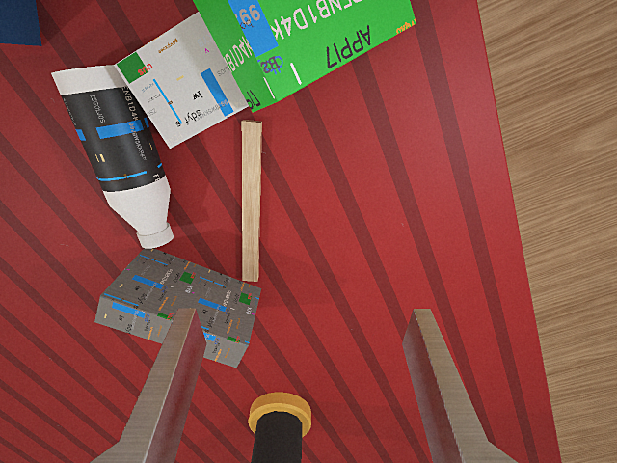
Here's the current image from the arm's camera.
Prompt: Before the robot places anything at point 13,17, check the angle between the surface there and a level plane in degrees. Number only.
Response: 90

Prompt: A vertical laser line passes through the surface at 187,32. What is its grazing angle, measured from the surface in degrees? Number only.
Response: 90

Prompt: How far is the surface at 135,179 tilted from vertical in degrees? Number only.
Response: 57

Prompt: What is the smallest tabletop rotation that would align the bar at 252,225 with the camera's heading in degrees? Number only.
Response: 4

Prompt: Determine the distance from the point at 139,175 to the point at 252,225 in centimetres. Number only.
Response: 11.0

